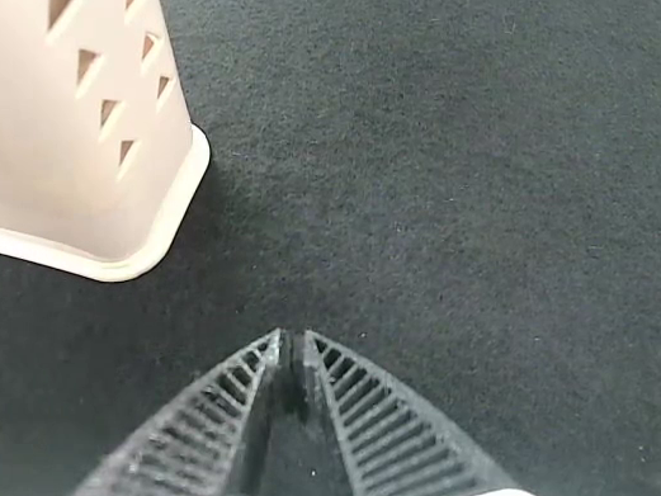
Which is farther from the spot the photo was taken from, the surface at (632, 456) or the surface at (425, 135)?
the surface at (425, 135)

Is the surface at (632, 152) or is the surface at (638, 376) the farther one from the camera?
the surface at (632, 152)

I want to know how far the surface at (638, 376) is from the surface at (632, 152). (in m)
about 0.096 m

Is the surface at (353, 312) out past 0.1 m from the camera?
yep

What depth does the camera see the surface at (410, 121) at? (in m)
about 0.248 m

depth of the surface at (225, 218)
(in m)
about 0.228 m

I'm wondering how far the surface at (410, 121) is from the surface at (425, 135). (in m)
about 0.009 m

